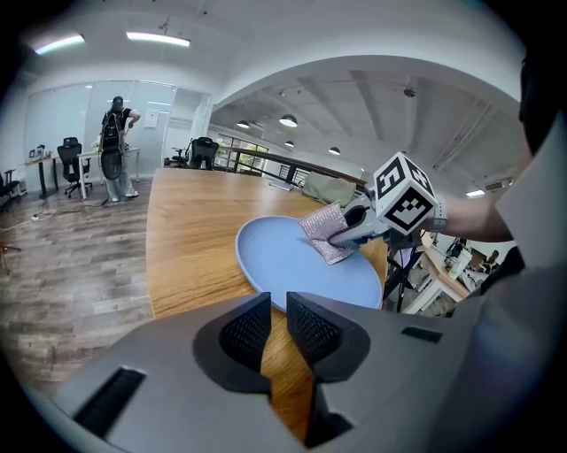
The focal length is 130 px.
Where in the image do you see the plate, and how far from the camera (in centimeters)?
[292, 261], 22.7 centimeters

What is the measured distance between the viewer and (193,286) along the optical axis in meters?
0.135

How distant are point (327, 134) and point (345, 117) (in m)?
1.670

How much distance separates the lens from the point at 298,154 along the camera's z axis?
6300 millimetres

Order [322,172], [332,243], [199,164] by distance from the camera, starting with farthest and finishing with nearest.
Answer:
1. [199,164]
2. [322,172]
3. [332,243]

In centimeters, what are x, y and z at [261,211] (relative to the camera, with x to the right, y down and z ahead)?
(-6.0, -4.5, 40.4)

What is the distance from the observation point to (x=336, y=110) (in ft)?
12.024

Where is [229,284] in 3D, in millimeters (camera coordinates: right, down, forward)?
(-65, 74, 156)

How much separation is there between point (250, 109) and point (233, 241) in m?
7.016

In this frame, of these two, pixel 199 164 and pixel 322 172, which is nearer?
pixel 322 172

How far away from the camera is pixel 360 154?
16.838ft

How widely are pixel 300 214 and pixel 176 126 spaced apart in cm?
674.4

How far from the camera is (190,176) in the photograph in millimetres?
545

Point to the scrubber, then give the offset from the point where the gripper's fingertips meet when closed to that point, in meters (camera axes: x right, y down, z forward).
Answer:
(322, 232), offset (0.076, -0.042, 0.153)

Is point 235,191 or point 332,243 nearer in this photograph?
point 332,243

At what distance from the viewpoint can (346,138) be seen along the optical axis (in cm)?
516.4

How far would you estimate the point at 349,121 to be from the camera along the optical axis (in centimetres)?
407.3

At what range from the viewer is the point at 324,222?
253mm

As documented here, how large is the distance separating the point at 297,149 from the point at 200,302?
288.55 inches
